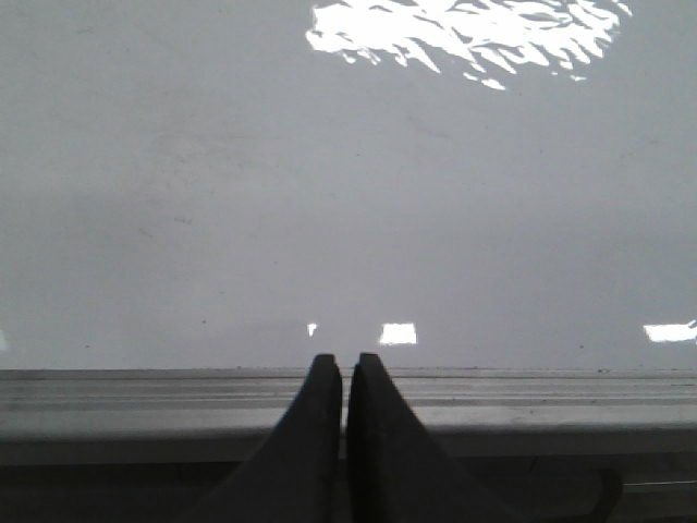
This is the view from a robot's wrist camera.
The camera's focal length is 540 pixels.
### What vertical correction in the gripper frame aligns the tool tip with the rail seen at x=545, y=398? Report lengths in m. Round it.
Down: 0.04 metres

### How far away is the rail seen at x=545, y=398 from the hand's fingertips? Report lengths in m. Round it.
About 0.09 metres

